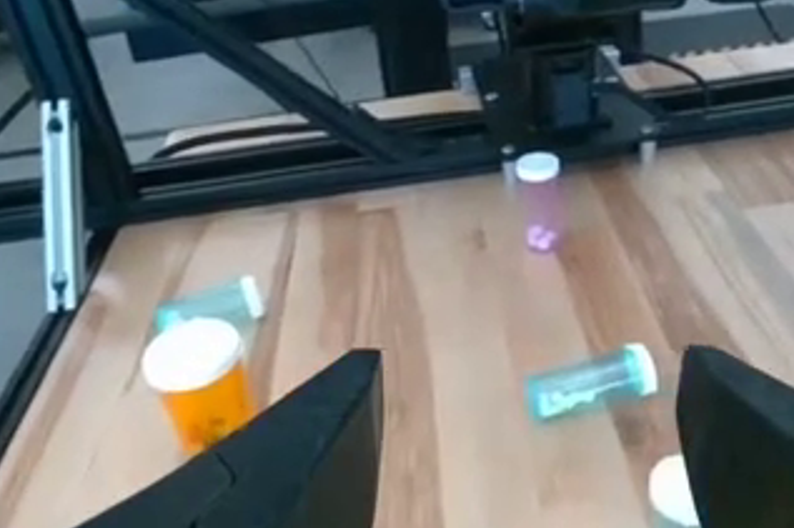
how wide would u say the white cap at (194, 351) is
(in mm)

roughly 45 mm

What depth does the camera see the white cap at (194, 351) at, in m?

roughly 0.383 m

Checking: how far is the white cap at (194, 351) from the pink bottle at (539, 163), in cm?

roughly 24.2 cm

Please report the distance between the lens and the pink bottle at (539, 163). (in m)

roughly 0.513 m

